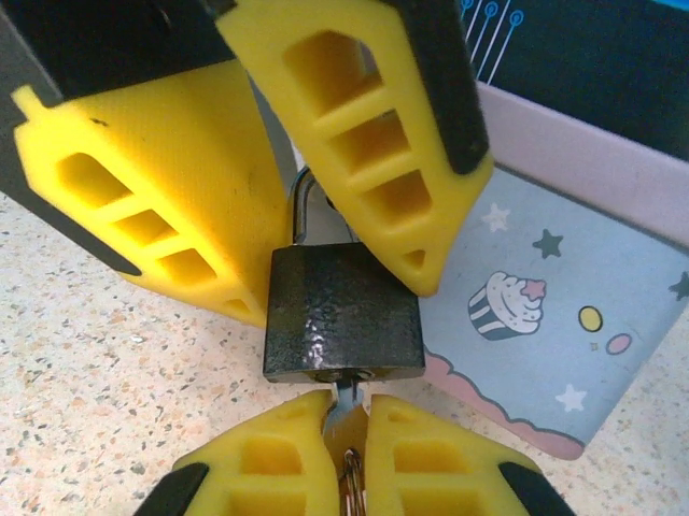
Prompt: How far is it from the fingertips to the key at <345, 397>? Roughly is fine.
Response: 1cm

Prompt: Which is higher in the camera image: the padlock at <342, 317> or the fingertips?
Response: The padlock at <342, 317>

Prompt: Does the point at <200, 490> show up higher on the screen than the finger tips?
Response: No

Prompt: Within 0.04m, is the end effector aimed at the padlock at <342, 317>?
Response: Yes

